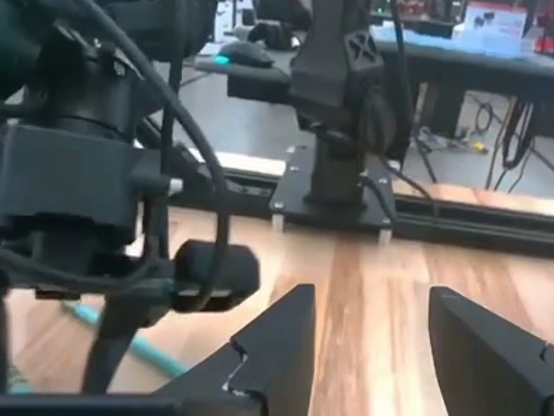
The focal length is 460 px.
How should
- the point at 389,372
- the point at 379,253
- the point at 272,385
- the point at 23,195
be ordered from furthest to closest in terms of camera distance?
the point at 379,253
the point at 389,372
the point at 23,195
the point at 272,385

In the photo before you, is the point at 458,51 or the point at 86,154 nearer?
the point at 86,154

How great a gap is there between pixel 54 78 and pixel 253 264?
0.400 ft

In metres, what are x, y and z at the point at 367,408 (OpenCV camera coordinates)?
(0.053, 0.118, 0.260)

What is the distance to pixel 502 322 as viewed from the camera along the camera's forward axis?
0.079 metres

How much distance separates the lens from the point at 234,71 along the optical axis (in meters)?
0.897

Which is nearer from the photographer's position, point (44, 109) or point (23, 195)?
point (23, 195)

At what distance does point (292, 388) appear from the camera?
0.075 meters

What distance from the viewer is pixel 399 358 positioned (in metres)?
0.298

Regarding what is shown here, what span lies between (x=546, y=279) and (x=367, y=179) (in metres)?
0.195

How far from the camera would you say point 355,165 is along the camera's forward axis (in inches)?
17.54

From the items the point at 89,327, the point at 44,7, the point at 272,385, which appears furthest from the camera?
the point at 89,327

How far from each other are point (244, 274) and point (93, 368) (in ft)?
0.260

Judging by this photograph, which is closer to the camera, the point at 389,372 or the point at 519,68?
the point at 389,372

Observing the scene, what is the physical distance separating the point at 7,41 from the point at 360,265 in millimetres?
298

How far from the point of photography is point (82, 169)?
0.179 metres

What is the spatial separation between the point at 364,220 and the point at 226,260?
242mm

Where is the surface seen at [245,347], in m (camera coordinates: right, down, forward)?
(-0.005, 0.022, 0.073)

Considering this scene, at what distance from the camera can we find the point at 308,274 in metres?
0.384

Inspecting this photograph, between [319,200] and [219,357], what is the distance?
39.6 centimetres

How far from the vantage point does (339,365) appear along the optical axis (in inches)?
11.43

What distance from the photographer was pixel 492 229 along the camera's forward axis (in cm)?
45.6

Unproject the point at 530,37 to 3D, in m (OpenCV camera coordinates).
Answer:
(0.531, -0.358, 0.911)
